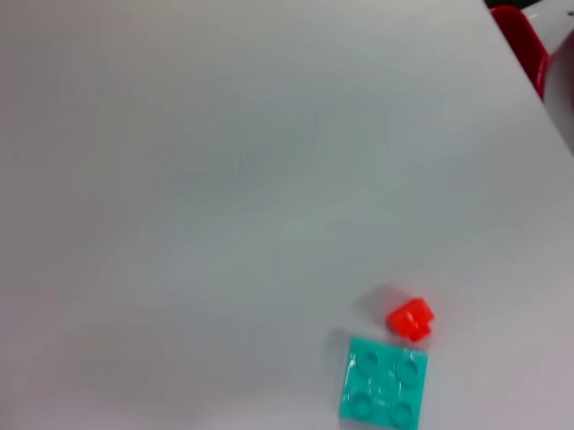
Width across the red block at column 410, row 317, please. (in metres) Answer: Approximately 0.017 m.
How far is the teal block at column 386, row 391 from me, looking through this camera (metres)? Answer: Approximately 0.215 m.
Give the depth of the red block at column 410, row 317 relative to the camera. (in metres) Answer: Approximately 0.217 m.
